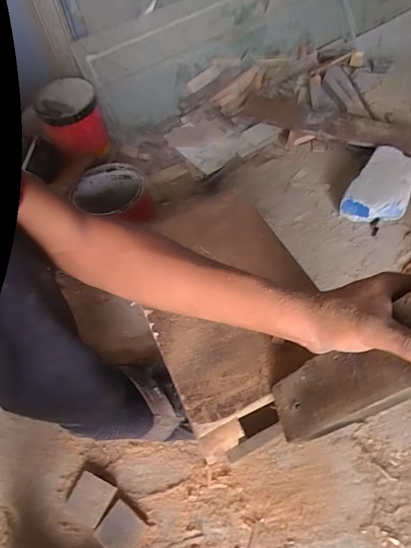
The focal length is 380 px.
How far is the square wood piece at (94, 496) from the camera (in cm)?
56.8
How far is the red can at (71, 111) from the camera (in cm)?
96.5
